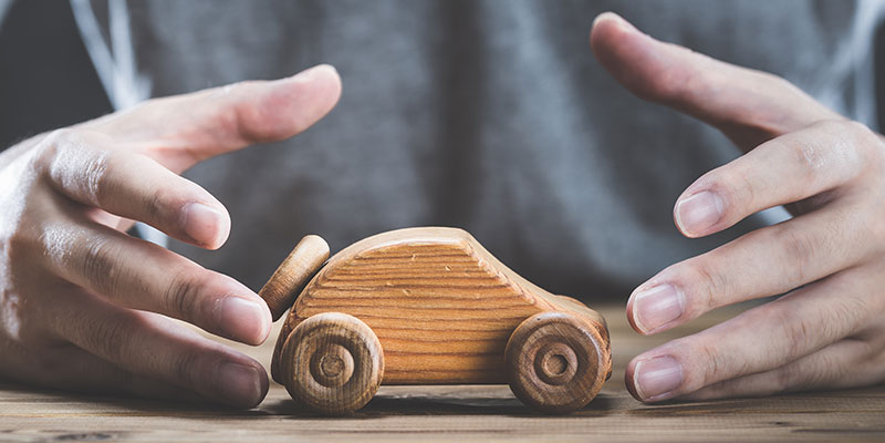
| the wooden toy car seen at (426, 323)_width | 45 mm |
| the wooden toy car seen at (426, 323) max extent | 102 mm |
